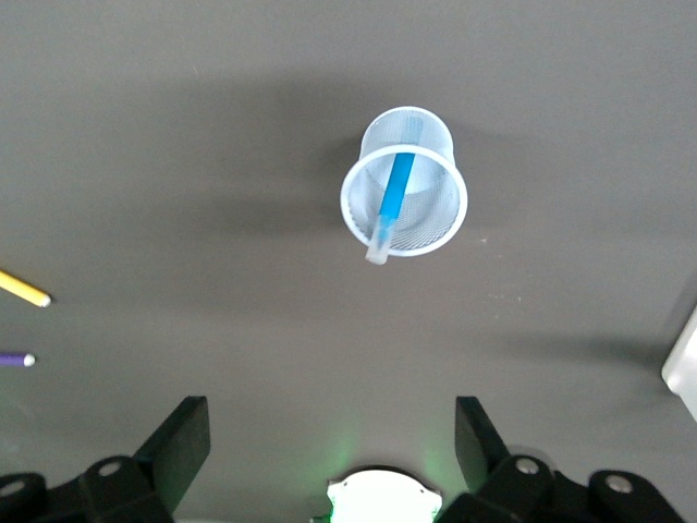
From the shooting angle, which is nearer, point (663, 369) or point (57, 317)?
point (663, 369)

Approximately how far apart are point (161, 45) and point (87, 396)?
22.30 inches

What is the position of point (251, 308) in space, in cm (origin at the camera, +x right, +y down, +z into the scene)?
(-12.3, 5.6, 51.6)

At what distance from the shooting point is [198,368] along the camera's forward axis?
0.592 meters

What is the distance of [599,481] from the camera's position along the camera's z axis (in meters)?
0.096

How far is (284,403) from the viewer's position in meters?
0.613

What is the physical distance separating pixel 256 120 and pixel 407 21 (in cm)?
15.4

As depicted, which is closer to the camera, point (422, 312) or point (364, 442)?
point (422, 312)

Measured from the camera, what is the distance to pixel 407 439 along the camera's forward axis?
62.6cm

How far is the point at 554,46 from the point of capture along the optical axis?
322 mm

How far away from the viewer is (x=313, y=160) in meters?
0.398

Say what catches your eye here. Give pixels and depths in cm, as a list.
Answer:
- cup (436, 223): 33.7 cm
- marker (394, 196): 32.5 cm

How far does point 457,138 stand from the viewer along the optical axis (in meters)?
0.370

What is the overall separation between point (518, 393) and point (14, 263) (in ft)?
2.167

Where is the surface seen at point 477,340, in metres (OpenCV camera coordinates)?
(0.150, 0.092, 0.500)

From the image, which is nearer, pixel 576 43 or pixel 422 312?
pixel 576 43

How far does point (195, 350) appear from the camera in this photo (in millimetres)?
571

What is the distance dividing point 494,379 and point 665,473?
314 mm
